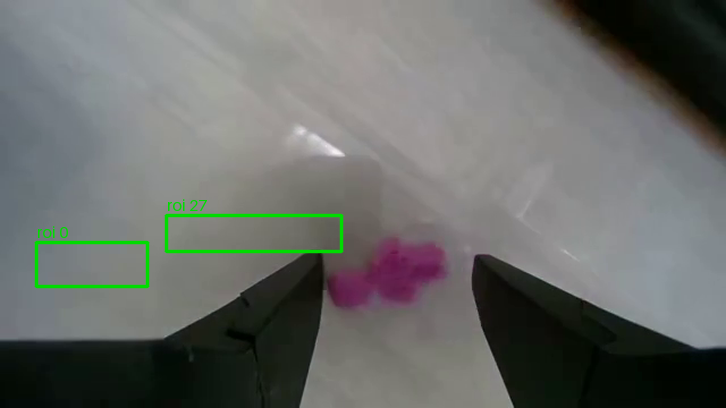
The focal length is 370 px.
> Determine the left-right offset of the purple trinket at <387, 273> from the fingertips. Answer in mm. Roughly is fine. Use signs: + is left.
+3
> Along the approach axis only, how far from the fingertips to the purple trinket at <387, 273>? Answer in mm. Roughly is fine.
11
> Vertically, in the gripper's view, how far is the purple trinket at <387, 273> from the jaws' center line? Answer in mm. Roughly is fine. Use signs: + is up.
-8
